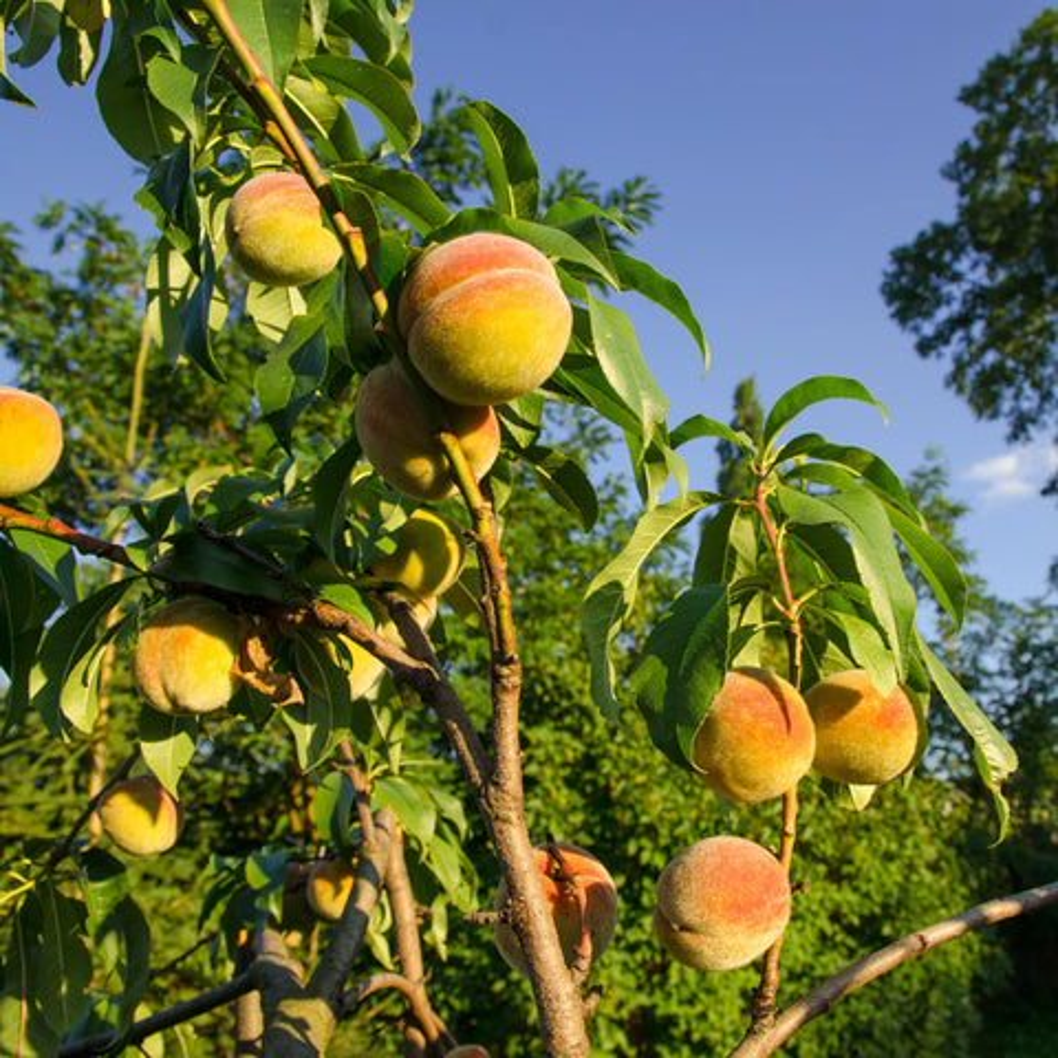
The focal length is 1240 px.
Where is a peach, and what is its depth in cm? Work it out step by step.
Pixel: (483, 318)
Opposite edges: (433, 247), (534, 389)
Span in pixels = sqrt((534 - 433)**2 + (389 - 247)**2) = 174 px
Real span ~ 6.9 cm
Depth = focal length * real span / span in pixels = 1240 * 6.9 / 174 = 49.2 cm
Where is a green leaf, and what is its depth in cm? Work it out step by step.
Pixel: (624, 587)
Opposite edges: (591, 695), (688, 492)
Span in pixels = sqrt((688 - 591)**2 + (695 - 492)**2) = 225 px
Real span ~ 11.3 cm
Depth = focal length * real span / span in pixels = 1240 * 11.3 / 225 = 62.3 cm
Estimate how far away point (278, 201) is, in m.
0.611
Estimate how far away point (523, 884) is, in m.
0.507
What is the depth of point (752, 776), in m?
0.601
